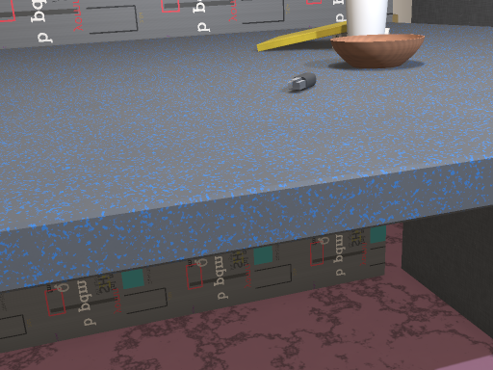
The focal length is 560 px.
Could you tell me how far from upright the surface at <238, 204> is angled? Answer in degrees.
0
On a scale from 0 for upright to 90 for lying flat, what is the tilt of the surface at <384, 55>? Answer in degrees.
40
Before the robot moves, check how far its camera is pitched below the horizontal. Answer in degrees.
18
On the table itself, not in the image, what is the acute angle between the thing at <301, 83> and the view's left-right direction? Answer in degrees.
65
